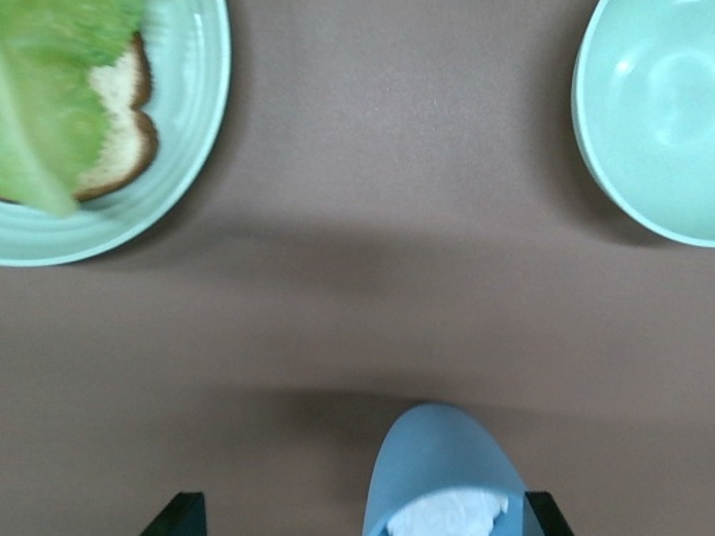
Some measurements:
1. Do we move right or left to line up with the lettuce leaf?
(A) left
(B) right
A
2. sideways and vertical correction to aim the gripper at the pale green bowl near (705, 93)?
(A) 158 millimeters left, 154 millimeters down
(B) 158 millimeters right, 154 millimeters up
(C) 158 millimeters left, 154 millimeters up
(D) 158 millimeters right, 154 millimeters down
B
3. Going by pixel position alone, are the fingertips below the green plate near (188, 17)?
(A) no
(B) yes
B
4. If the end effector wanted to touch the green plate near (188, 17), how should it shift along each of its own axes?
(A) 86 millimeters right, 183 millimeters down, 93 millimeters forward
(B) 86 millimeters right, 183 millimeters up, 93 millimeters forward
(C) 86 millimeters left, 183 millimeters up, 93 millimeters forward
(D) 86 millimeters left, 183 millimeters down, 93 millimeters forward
C
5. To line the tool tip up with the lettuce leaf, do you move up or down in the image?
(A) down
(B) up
B
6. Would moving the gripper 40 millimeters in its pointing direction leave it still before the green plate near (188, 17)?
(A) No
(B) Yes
B
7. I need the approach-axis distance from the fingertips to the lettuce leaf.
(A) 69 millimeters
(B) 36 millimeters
A
